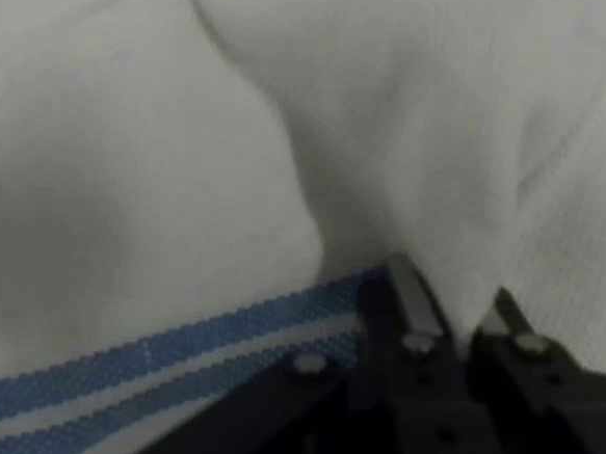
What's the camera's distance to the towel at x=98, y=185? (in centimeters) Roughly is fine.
Its depth is about 15 cm.
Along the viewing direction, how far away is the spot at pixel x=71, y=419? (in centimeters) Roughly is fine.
It's roughly 16 cm from the lens.
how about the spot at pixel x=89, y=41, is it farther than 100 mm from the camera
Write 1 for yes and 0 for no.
1
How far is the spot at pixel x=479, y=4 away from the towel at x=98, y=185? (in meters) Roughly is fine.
They're about 0.08 m apart.
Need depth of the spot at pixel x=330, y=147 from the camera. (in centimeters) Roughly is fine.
That's 16 cm.
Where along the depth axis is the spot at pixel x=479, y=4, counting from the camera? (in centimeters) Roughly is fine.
15 cm or so.
